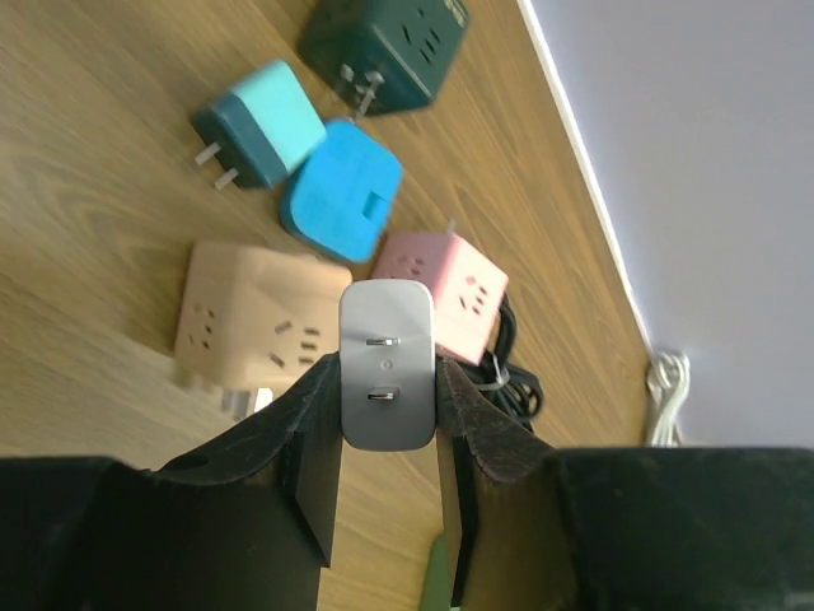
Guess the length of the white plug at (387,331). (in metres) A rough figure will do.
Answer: 0.05
